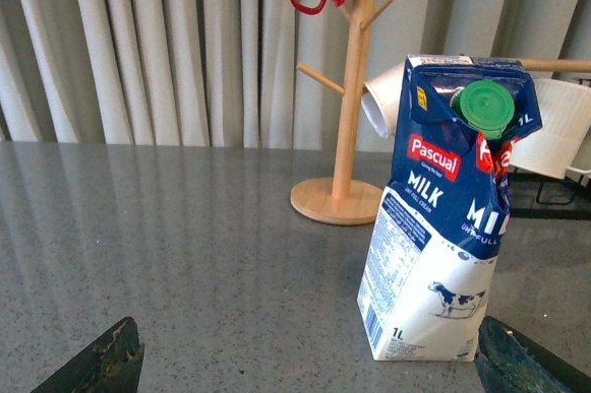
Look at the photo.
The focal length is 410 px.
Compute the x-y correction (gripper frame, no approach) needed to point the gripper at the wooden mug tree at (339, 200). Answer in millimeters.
It's 85 mm right and 147 mm down.
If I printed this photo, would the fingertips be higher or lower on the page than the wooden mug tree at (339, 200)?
In the photo, the fingertips appear lower than the wooden mug tree at (339, 200).
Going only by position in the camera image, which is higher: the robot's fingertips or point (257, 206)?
Point (257, 206) is higher in the camera image.
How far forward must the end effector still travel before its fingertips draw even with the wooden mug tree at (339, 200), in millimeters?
Around 390 mm to go.
